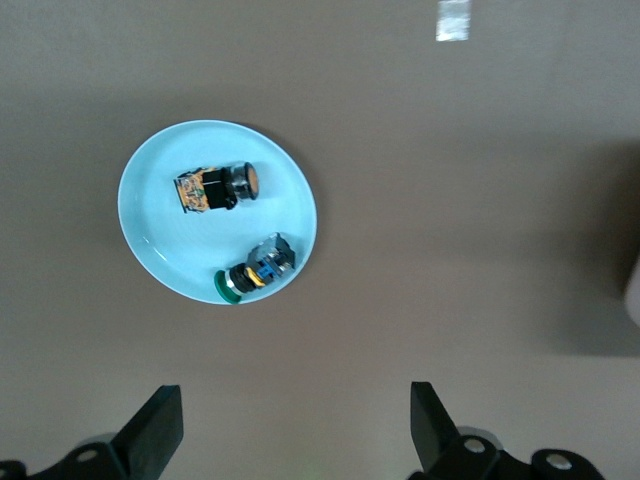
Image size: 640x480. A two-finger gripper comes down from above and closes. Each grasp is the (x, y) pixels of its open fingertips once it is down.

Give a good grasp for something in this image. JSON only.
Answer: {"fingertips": [[213, 154], [230, 214]]}

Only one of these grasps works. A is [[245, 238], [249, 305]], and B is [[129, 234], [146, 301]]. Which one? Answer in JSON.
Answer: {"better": "A", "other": "finger_hits_object"}

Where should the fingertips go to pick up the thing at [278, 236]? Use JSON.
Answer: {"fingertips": [[249, 236], [307, 273]]}

